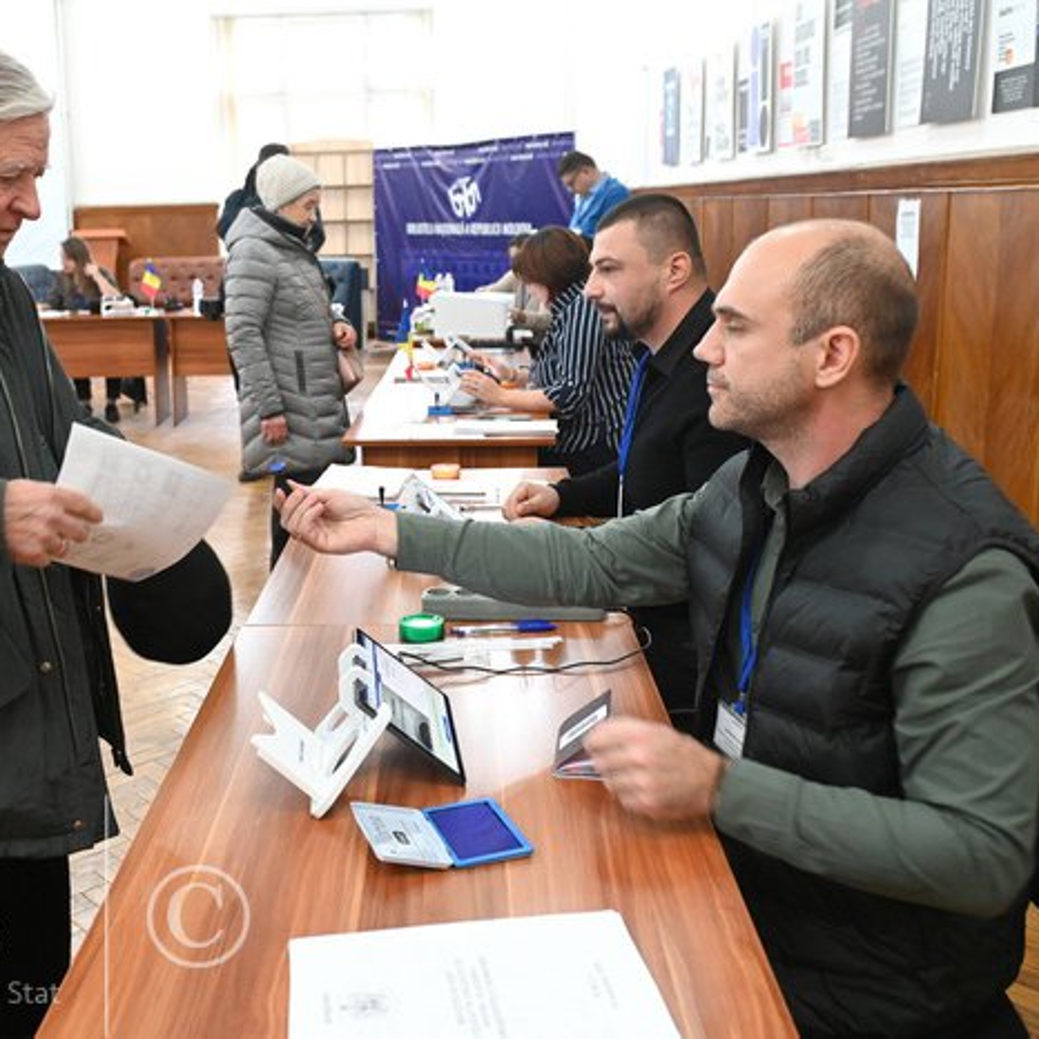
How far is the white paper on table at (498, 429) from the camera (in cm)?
433.2
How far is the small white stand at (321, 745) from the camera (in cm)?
159.8
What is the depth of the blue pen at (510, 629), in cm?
218.8
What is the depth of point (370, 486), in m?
3.348
